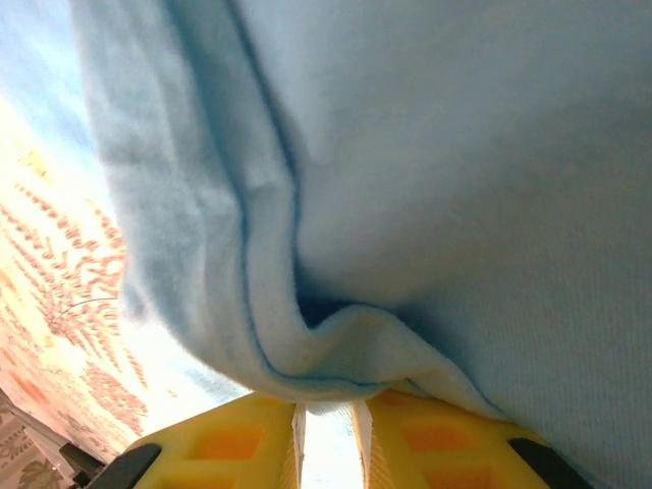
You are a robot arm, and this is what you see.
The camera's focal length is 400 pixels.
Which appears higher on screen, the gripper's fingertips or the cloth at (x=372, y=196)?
the cloth at (x=372, y=196)
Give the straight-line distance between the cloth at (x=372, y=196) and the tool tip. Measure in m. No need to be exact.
0.05
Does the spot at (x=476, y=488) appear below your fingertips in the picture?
yes
